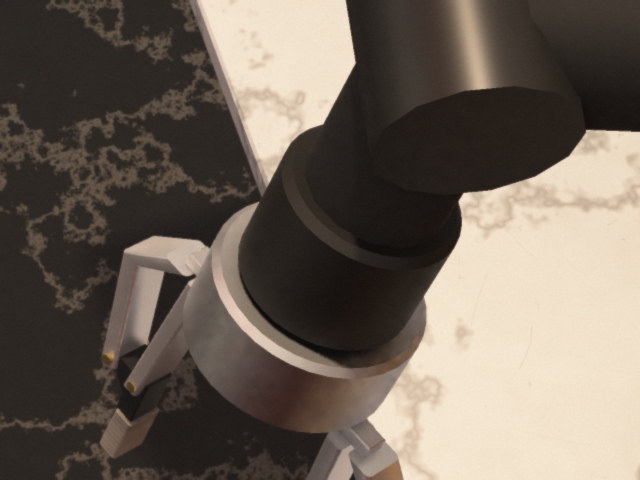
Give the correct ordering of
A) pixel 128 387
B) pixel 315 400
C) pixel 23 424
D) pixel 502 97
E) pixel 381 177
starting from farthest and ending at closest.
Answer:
pixel 23 424 → pixel 128 387 → pixel 315 400 → pixel 381 177 → pixel 502 97

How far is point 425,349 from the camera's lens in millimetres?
1164

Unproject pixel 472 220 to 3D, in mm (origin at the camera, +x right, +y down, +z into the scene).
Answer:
(84, -11, 1199)

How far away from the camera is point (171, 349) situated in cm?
82.2

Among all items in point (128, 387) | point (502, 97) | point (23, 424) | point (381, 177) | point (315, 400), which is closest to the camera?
point (502, 97)

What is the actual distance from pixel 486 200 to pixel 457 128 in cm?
55.6

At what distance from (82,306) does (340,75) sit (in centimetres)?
77.7

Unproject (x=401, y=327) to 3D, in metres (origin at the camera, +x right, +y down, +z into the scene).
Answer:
(0.028, 0.030, 0.746)

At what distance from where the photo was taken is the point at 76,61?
207.9 cm

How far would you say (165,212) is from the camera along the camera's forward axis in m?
2.010

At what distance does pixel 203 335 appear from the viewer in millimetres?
752

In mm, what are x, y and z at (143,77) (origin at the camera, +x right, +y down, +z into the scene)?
(-168, -155, 2073)

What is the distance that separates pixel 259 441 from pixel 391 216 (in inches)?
48.44

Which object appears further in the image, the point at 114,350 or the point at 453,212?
the point at 114,350

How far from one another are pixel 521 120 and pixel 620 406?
52.5cm

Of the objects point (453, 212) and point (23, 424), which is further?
point (23, 424)

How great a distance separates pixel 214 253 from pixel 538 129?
14.3 cm

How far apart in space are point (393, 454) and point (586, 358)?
15.93 inches

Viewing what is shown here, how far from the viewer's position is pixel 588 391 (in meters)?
1.156

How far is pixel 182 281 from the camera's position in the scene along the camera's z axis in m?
1.979

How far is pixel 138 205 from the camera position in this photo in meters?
2.012

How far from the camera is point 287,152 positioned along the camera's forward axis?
724 millimetres
